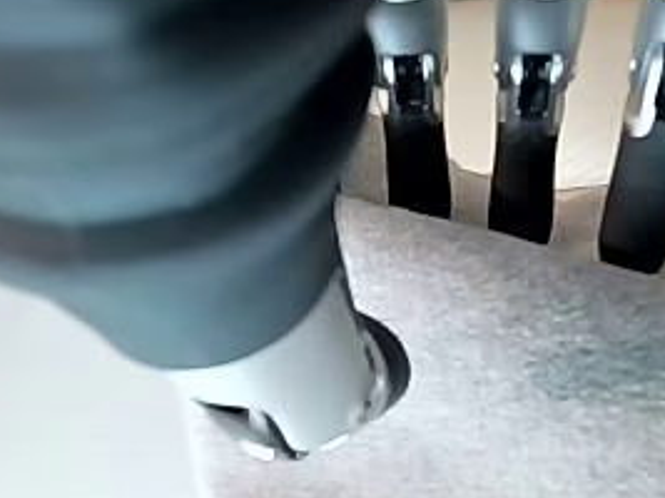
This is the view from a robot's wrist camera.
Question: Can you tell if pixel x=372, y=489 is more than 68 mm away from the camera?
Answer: yep

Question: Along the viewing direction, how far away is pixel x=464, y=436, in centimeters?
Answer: 12.3 cm

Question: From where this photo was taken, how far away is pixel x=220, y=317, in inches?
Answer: 2.9 in

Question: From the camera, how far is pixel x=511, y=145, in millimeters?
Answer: 142 mm

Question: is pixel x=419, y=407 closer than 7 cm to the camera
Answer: nope

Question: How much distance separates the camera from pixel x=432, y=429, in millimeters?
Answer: 124 mm

